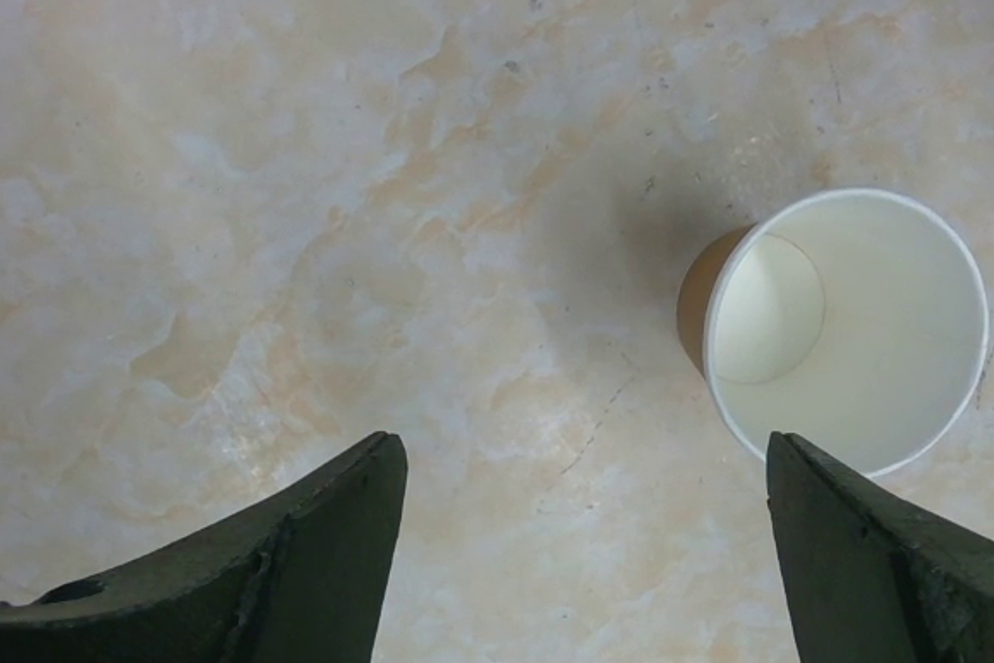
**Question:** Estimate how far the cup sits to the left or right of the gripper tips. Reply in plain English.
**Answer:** 10.1 centimetres right, approximately.

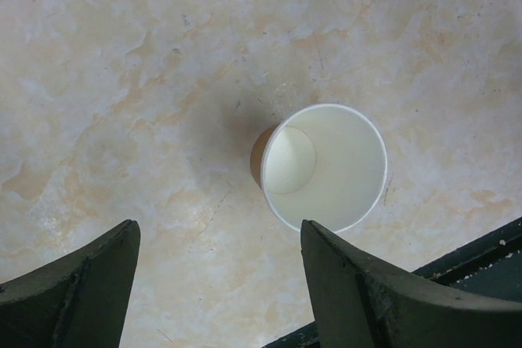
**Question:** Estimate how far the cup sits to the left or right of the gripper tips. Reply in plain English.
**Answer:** 9.1 centimetres right, approximately.

